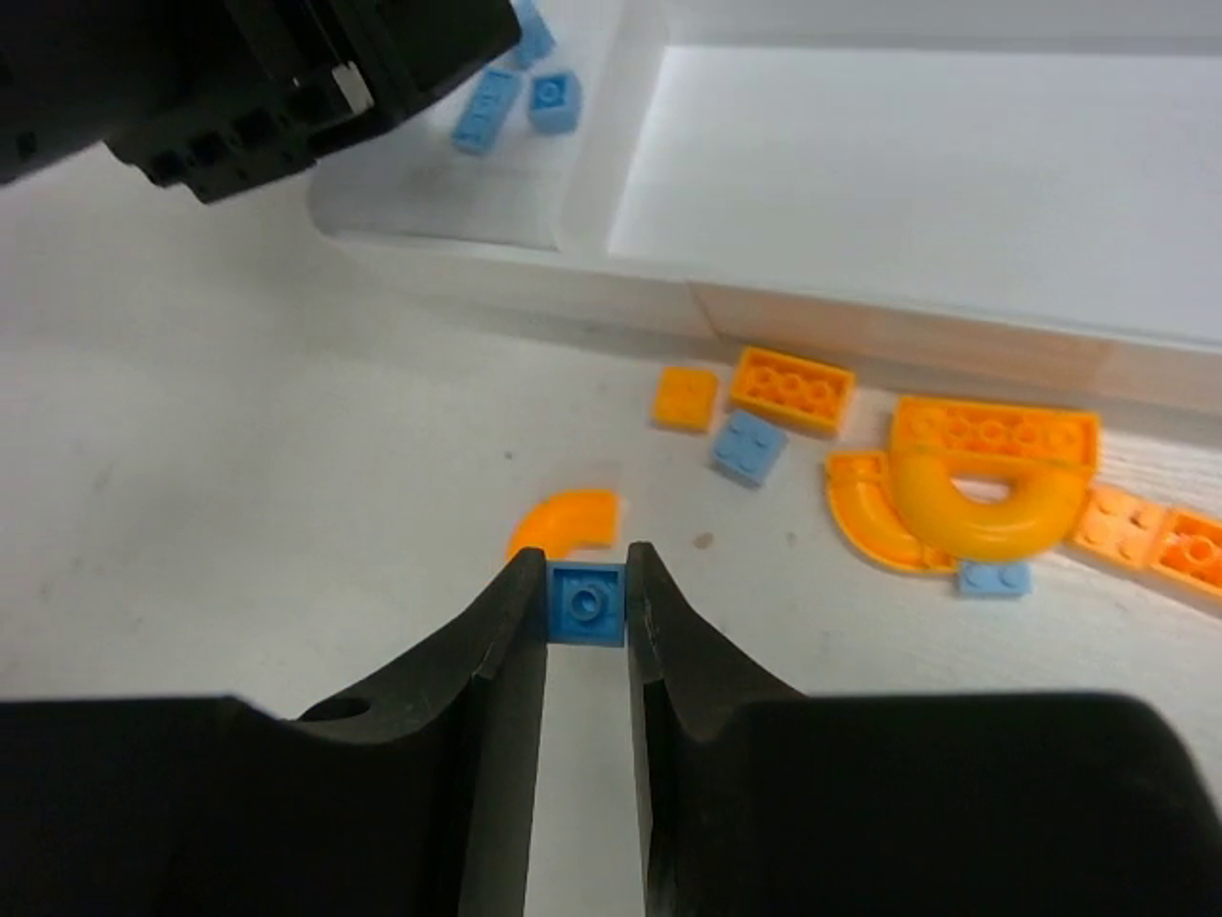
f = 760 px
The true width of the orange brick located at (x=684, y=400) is 17 millimeters.
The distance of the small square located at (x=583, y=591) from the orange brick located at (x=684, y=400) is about 98 millimeters.
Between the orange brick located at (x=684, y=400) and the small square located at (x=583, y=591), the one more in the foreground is the small square.
